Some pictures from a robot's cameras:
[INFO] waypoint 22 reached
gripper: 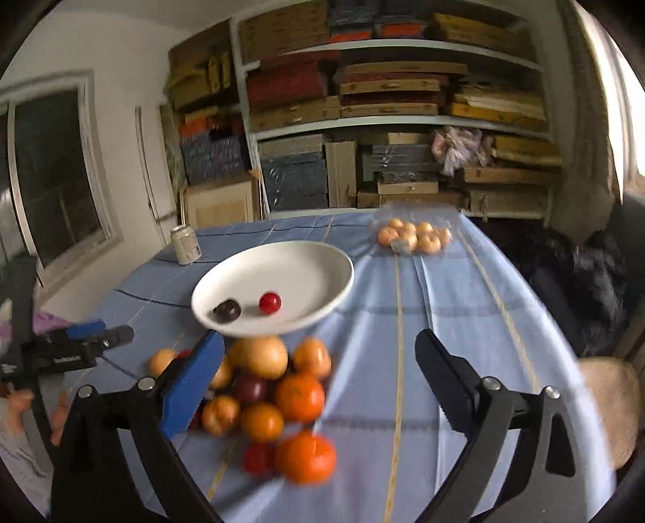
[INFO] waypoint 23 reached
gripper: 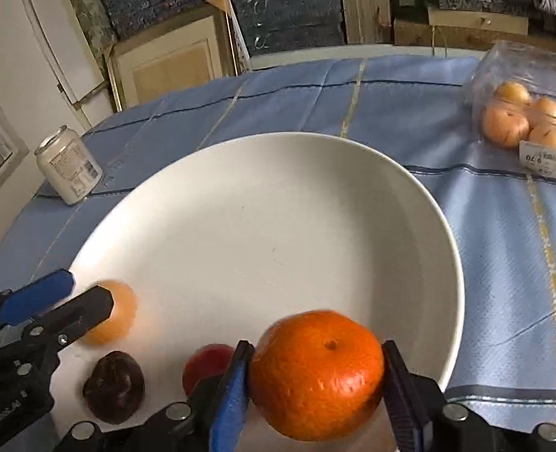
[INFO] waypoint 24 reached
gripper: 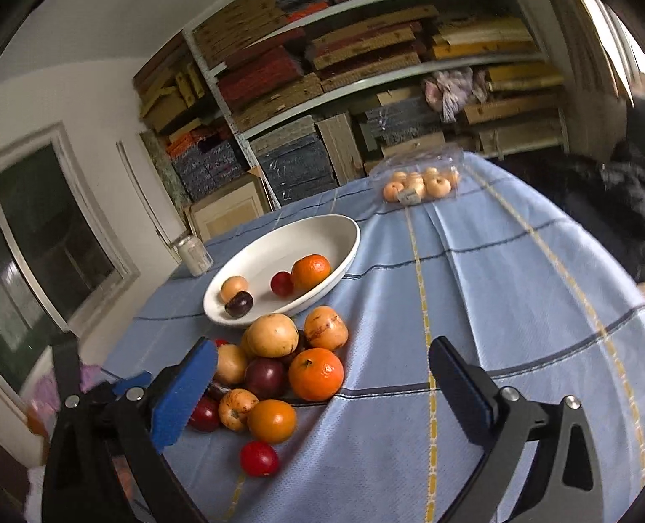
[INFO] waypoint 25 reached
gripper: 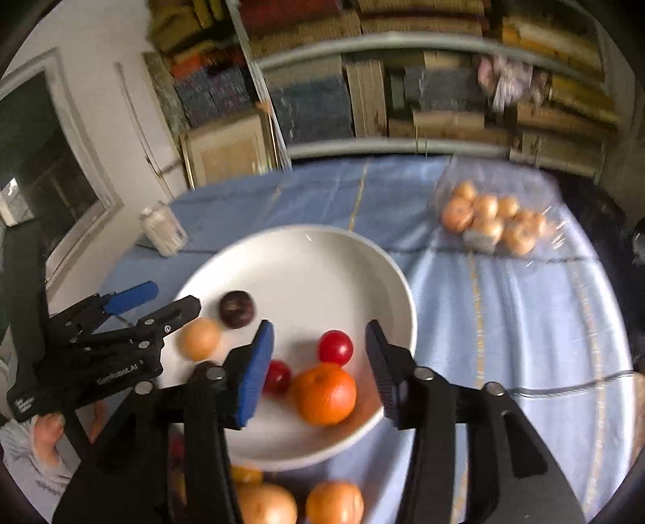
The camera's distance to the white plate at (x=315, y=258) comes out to 28 centimetres.
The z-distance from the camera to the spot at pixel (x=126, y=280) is 38 centimetres.
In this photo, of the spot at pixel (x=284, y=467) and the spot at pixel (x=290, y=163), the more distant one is the spot at pixel (x=290, y=163).
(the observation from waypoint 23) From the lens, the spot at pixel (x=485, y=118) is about 22 centimetres away.
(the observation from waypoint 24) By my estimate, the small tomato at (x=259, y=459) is 14 centimetres from the camera.
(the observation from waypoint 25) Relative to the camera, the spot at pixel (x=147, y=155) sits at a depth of 109 centimetres.
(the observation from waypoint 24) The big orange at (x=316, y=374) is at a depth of 18 centimetres.
